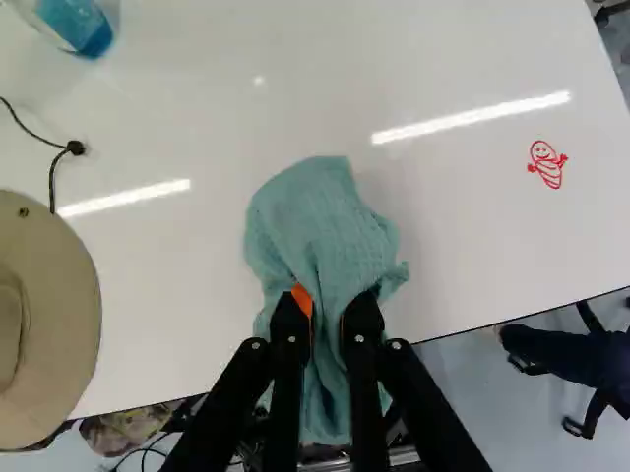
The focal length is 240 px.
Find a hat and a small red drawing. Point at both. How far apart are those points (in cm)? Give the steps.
Hat: pixel (55, 376), depth ≈ 27.0 cm
Small red drawing: pixel (547, 164), depth ≈ 26.7 cm
Difference in the image plane ≈ 63.4 cm
Depth difference = 27.0 - 26.7 = 0.3 cm
Straight-line distance = √(difference in the image plane² + depth difference²) = √(63.4² + 0.3²) = 63.4 cm
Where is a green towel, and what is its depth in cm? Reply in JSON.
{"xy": [313, 235], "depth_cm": 14.2}
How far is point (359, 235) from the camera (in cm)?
14.1
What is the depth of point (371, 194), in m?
0.274
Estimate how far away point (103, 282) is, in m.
0.282
